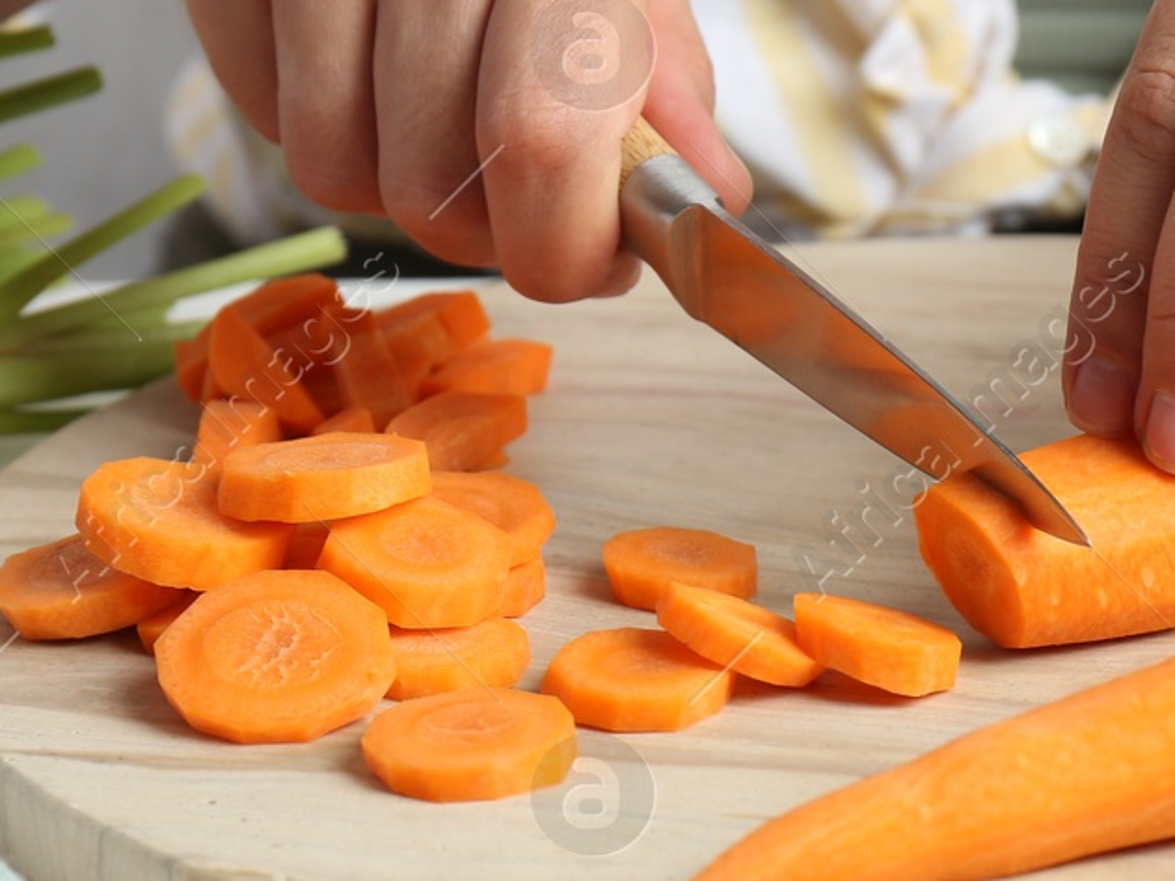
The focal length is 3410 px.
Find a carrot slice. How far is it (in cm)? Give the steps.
Location: (276, 658)
Edge pixels: (161, 671), (386, 647)
Apparent size = sqrt((386 - 161)**2 + (671 - 647)**2) = 226 px
True size ~ 3.6 cm
Depth = focal length * true size / apparent size = 3410 * 3.6 / 226 = 54.3 cm
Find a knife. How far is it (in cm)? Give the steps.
Location: (812, 334)
Edge pixels: (622, 166), (1086, 542)
Apparent size = sqrt((1086 - 622)**2 + (542 - 166)**2) = 597 px
True size ~ 10.0 cm
Depth = focal length * true size / apparent size = 3410 * 10.0 / 597 = 57.1 cm
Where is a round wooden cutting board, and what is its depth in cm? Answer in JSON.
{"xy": [676, 805], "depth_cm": 50.8}
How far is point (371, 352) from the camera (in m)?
0.644
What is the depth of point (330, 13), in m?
0.595
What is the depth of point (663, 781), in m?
0.515
